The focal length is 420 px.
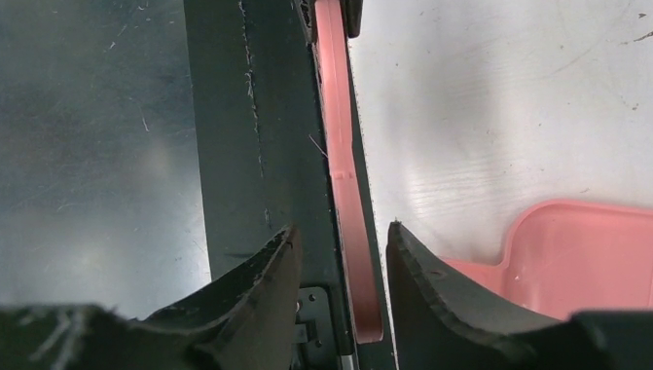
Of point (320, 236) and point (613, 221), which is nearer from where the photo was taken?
point (613, 221)

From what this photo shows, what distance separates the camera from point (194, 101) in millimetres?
425

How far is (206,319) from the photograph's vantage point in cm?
6.9

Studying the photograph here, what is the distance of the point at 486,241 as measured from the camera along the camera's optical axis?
0.330m

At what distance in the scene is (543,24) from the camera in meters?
0.327

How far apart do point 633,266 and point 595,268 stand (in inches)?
1.01

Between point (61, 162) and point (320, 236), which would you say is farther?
point (61, 162)

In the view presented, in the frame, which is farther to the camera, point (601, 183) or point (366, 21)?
point (366, 21)

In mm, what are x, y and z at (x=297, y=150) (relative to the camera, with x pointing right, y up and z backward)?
(-27, 32, -390)

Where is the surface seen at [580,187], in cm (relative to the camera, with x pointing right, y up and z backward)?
(19.6, -0.2, -31.2)

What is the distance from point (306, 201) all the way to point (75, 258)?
27.5 centimetres

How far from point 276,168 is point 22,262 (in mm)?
331

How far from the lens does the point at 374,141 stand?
365 millimetres

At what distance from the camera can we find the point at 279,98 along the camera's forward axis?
39.9 cm

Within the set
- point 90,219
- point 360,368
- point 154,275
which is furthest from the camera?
point 90,219

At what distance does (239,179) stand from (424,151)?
0.578 ft

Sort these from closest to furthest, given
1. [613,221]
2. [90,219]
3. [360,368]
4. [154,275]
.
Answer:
[613,221] < [360,368] < [154,275] < [90,219]

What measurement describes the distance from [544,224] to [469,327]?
0.295 meters

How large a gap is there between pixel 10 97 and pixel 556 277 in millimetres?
616

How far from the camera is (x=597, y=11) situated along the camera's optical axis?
315mm

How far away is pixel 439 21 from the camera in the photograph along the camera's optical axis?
0.353m

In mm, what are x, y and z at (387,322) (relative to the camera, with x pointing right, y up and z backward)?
(52, -117, -353)

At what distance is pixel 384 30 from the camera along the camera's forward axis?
0.368 metres
